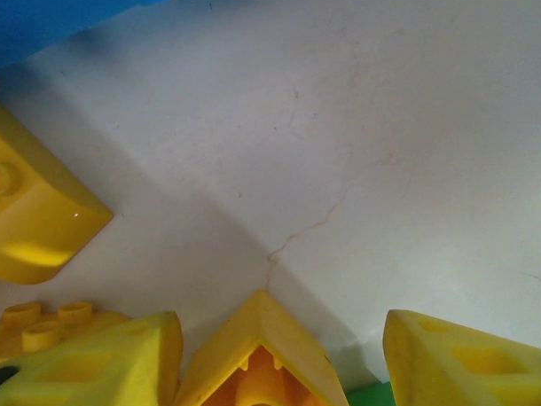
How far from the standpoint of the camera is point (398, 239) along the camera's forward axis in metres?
0.119

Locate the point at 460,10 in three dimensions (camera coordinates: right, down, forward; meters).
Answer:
(0.065, -0.066, 0.116)

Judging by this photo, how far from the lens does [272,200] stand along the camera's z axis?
0.385ft

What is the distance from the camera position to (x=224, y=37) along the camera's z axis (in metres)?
0.114

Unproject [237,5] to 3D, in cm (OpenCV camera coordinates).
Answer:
(-1.1, -6.5, 11.3)

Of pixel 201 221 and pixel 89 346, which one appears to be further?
pixel 201 221

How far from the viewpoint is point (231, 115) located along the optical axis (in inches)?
4.53

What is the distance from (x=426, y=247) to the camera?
0.394 feet

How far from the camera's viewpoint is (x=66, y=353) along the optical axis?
0.071 meters

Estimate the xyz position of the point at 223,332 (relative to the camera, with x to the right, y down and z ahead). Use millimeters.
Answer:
(-14, 40, 109)

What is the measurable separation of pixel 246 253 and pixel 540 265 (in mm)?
105

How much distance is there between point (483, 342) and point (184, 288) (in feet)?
0.285

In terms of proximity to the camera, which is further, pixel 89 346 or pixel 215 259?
pixel 215 259

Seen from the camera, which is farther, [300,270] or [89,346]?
[300,270]

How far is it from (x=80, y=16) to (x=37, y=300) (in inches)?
3.52

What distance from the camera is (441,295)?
0.397 ft

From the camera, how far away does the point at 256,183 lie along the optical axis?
11.7cm

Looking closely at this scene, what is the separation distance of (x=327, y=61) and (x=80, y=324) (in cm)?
11.2

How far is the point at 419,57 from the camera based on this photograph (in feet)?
0.381

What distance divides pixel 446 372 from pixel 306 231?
6.4 centimetres

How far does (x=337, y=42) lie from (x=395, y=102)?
28 millimetres
